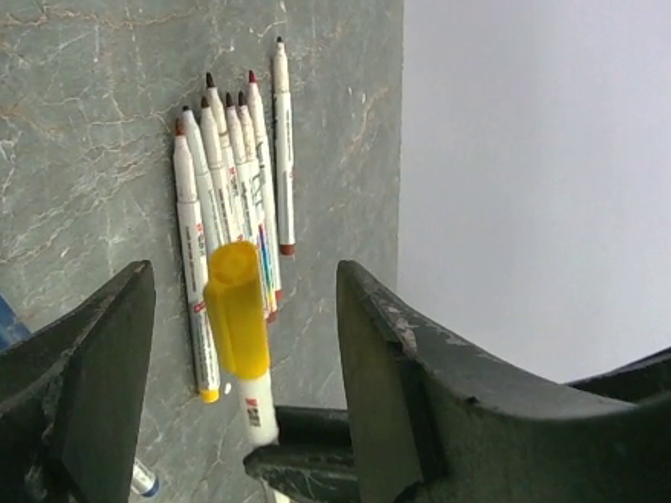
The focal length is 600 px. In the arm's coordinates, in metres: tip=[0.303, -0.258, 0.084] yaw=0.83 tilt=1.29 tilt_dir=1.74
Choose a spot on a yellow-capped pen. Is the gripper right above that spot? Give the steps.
Yellow-capped pen: pixel (234, 291)
Going straight down, the gripper lands at: (18, 257)
Offset right in the image: about -0.016 m (measured parallel to the ground, though from here the point appears right of the landing spot)
Offset up in the image: about -0.001 m
Image right, in the arm's axes = (cos(yaw), sin(yaw)) = (cos(0.83), sin(0.83)) = (0.675, 0.738)
Image up, in the arm's axes = (-sin(yaw), cos(yaw)) = (-0.738, 0.675)
Move = offset right * image right + offset up * image up = -0.016 * (0.675, 0.738) + (-0.001) * (-0.738, 0.675) = (-0.010, -0.012) m
Target = tip + move = (0.303, -0.258) + (-0.010, -0.012) = (0.293, -0.270) m
Length of the move = sqrt((-0.010)^2 + (-0.012)^2) = 0.016 m
Lined up (within 0.02 m)? 0.016 < 0.02, so yes
